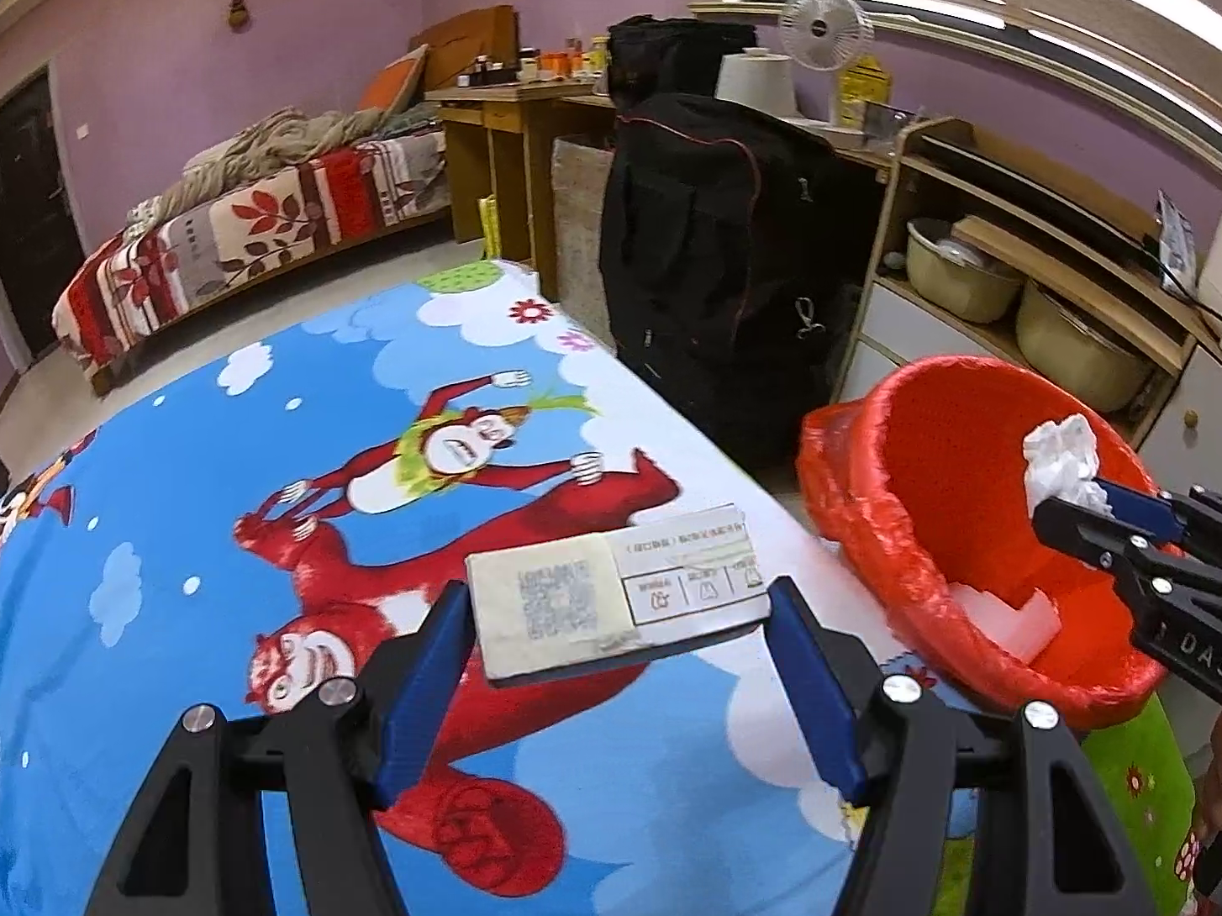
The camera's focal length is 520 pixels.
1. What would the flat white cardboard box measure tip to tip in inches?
2.6 in
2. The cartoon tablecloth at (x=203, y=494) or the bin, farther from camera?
The bin
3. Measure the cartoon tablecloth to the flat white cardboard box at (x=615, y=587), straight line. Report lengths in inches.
12.5 in
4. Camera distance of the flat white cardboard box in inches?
4.4 in
